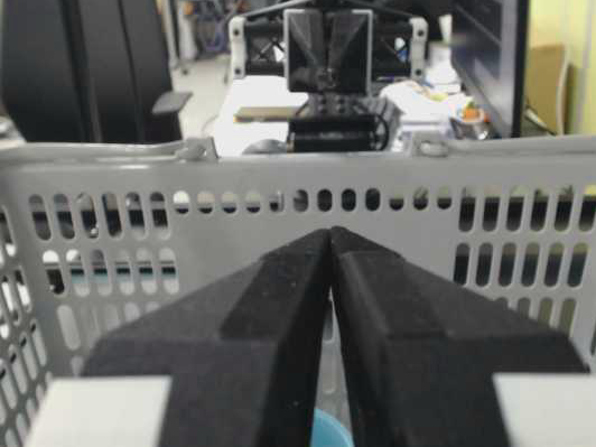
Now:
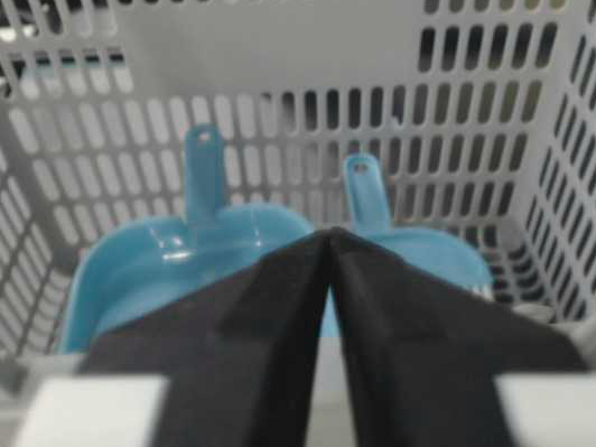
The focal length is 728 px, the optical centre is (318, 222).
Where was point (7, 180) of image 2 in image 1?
[44, 375]
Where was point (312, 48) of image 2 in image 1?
hidden
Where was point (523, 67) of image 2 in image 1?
[556, 285]
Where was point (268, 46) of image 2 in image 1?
hidden
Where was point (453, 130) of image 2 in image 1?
hidden
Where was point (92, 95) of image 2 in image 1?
[139, 295]
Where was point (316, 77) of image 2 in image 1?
hidden
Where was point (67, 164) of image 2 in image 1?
hidden
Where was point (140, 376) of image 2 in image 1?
on the gripper
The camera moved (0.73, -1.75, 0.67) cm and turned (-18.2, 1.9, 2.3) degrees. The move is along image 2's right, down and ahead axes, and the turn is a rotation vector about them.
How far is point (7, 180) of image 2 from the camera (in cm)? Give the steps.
Same point in image 1: (44, 375)
Lens distortion: small
With the camera's turn undone = (44, 375) rotated by (18.2, -1.9, -2.3) degrees = (23, 153)
Disparity in y = 153 − 180 = -27 px
Pixels from centre = 153 − 222 = -69 px
Depth = (focal length × move down − pixels from centre × move ahead) ÷ disparity = (728 × (-1.75) − (-69) × 0.67) ÷ (-27) = (-1274 − (-46.23)) ÷ (-27) = -1227.77 ÷ (-27) = 45.5 cm
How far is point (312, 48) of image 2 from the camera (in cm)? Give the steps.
Same point in image 1: hidden, so can't triangulate
Depth by eye ≈ 43.2 cm
